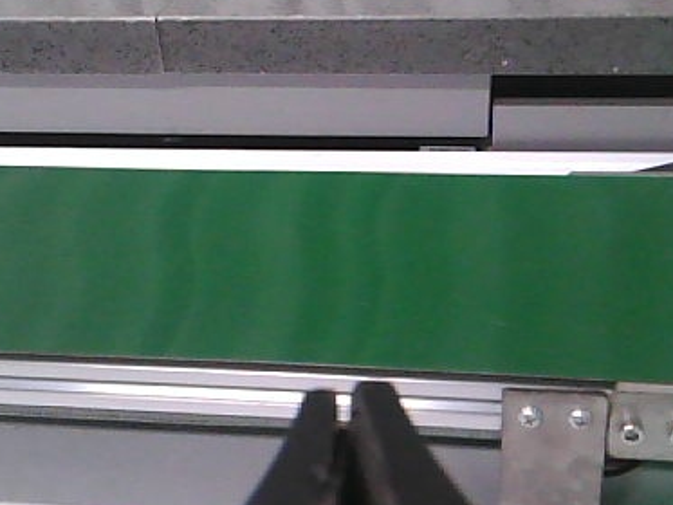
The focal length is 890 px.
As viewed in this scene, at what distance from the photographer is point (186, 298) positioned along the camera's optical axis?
0.344m

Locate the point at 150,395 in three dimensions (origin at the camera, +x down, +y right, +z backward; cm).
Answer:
(5.0, -6.6, -31.7)

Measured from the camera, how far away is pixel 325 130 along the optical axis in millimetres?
625

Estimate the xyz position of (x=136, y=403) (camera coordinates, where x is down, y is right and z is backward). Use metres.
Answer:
(0.053, -0.071, -0.319)

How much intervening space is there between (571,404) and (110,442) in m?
0.197

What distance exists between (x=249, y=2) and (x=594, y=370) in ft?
1.329

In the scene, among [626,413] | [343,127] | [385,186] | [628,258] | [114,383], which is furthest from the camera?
[343,127]

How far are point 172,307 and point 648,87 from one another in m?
0.387

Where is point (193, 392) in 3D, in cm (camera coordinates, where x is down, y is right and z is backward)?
(4.9, -5.0, -31.4)

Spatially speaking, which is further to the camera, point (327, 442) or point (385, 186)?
point (385, 186)

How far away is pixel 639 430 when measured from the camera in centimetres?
28.9

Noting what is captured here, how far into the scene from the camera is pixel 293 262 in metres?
0.364

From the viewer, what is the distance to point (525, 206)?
15.51 inches

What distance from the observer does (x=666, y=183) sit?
40.5cm

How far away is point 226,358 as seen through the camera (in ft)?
1.025

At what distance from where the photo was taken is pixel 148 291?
0.350m

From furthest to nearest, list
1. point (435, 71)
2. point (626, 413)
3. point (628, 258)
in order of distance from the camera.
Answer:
point (435, 71) > point (628, 258) > point (626, 413)

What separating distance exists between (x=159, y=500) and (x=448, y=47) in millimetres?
345

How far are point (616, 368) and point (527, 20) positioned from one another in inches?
12.51

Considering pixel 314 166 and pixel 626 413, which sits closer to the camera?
pixel 626 413

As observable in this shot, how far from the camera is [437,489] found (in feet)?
0.286

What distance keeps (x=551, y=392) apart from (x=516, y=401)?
0.012 m

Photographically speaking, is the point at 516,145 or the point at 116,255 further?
the point at 516,145
